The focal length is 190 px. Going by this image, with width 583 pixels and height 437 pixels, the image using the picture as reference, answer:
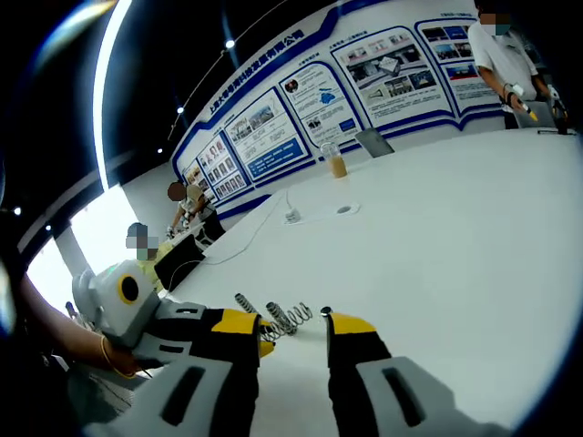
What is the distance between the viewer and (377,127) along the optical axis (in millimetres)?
1737

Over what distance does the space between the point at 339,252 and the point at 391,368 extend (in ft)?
0.993

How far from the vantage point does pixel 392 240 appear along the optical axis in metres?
0.299

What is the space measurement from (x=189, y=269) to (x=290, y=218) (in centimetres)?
47.5

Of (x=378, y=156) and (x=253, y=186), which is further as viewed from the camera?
(x=253, y=186)

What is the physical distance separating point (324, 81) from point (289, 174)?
139.5 centimetres

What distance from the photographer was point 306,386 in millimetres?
147

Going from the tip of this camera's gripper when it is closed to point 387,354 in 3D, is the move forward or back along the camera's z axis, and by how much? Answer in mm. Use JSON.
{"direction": "back", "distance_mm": 65}

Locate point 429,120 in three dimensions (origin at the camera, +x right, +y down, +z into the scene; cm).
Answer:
(138.4, -107.7, 139.3)

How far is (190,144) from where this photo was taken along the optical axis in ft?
10.837

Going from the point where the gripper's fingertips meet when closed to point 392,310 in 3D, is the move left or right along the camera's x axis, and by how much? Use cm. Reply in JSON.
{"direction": "right", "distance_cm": 10.9}

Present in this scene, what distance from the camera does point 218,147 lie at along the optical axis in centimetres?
300.8

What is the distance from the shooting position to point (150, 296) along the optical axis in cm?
14.2

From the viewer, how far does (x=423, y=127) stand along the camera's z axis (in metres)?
1.472

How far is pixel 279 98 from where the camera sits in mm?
2046

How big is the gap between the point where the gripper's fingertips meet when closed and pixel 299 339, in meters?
0.123

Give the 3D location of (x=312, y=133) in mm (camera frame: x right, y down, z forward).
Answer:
(217, -1123, 2151)

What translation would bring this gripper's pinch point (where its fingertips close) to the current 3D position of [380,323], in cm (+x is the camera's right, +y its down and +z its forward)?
(9.2, 5.0, 5.5)

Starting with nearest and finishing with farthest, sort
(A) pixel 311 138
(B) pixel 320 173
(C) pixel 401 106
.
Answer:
(C) pixel 401 106, (A) pixel 311 138, (B) pixel 320 173

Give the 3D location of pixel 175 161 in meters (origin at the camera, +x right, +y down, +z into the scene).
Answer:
(-3.011, -1.598, 3.953)

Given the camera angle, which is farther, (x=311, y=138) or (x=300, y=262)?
(x=311, y=138)

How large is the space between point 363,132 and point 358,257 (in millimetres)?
1074

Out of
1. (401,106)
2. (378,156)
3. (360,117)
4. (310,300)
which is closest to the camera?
(310,300)

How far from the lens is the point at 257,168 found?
2903 mm

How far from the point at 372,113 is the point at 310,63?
3.027ft

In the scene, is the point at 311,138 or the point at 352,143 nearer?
the point at 352,143

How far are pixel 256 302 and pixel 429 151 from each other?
0.843m
